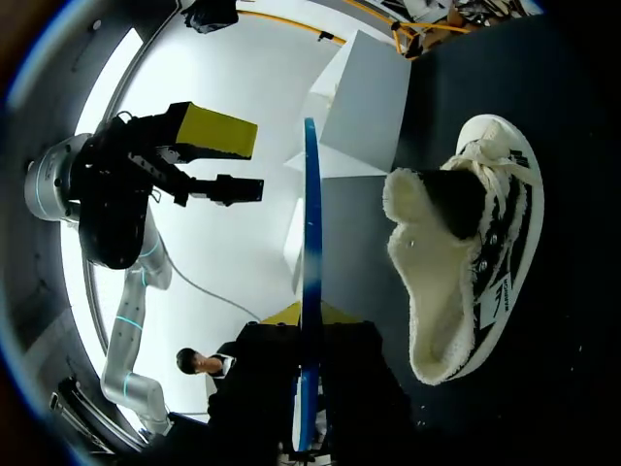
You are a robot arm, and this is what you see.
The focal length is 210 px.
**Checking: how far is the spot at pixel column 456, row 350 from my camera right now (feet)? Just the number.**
0.4

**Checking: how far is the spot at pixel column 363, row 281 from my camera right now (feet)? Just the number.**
1.1

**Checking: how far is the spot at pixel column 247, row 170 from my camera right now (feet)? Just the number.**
4.5

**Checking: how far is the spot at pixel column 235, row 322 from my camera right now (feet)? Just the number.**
5.3

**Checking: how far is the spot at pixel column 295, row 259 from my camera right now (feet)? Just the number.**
4.1

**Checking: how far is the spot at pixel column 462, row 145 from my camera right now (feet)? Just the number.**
0.5

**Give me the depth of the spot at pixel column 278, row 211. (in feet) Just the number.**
4.9

